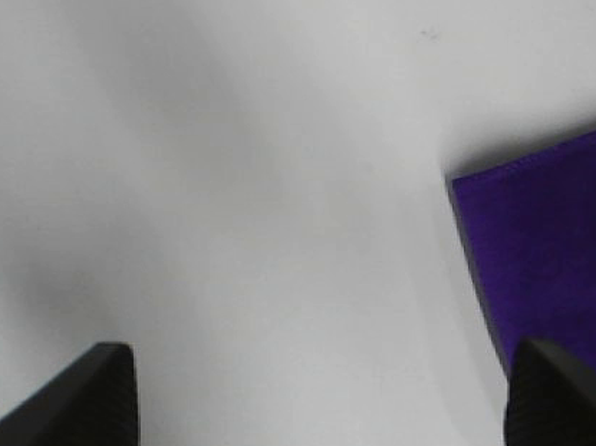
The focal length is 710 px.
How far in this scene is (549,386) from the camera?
10.2 centimetres

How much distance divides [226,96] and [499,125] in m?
0.12

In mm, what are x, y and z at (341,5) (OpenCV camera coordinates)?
(19, -94, 303)

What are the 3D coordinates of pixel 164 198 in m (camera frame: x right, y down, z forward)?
(-0.054, -0.010, 0.288)

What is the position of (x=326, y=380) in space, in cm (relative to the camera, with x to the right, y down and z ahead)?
(1.2, 6.6, 29.8)

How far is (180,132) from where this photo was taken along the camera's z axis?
290 mm

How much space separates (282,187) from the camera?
0.30 m

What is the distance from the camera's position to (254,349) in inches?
11.55

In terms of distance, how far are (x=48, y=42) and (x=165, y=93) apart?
0.159ft

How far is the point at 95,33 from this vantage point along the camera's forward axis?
0.28 meters

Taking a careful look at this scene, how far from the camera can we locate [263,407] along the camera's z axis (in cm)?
29.4

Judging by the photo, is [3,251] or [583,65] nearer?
[3,251]

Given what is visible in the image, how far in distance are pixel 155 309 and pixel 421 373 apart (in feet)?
0.38

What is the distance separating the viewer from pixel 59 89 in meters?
0.28

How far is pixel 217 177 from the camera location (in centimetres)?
29.2

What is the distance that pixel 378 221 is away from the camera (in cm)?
30.4

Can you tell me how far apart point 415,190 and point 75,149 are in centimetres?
14.2

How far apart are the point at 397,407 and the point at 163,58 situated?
176 millimetres

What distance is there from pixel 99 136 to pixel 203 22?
6.3 centimetres

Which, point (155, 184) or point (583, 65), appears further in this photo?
point (583, 65)
